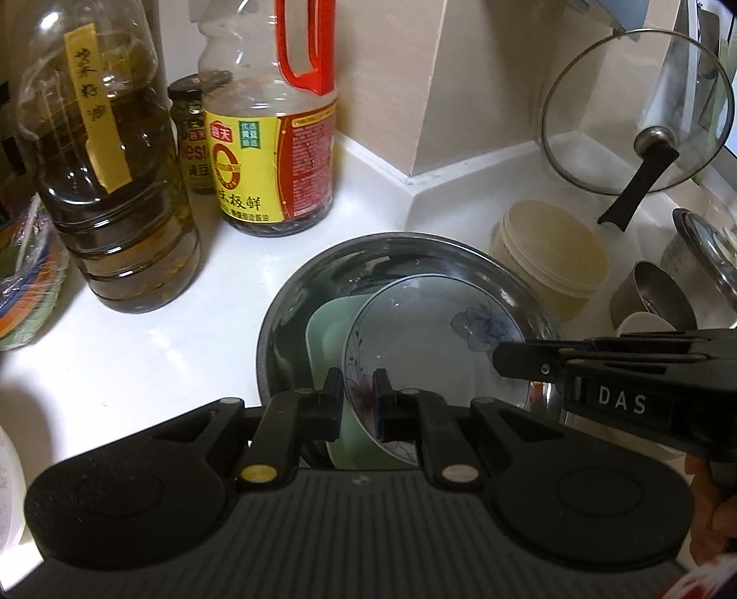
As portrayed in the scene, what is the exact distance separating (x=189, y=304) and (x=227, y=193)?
9.8 cm

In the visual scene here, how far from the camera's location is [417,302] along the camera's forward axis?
0.188 meters

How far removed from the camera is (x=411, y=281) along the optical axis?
0.185 m

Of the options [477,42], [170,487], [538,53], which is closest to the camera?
[170,487]

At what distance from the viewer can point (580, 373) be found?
0.111m

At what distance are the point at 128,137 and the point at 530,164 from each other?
46.0 cm

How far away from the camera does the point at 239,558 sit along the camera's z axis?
37 millimetres

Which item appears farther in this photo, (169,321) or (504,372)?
(169,321)

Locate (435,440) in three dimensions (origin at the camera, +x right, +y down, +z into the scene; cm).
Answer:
(1.7, 3.4, 7.3)

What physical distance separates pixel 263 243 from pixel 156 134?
5.70 inches

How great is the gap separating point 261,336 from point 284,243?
126 mm

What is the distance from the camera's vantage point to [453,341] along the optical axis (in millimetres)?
188

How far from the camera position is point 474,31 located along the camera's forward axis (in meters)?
0.202

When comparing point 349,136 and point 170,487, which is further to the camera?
point 349,136

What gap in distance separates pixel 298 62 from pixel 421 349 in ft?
0.696

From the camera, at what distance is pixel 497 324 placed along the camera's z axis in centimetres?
18.3

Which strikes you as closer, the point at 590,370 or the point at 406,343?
the point at 590,370

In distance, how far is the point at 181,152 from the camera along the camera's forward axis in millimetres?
297

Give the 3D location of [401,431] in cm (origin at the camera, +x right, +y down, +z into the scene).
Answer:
(1.2, 4.4, 10.1)

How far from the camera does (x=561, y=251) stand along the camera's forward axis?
33.0 cm

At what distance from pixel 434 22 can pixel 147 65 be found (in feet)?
0.649

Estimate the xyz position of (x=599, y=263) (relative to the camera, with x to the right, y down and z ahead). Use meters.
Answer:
(0.231, -0.027, 0.277)

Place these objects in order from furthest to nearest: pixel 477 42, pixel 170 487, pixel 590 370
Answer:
1. pixel 477 42
2. pixel 590 370
3. pixel 170 487
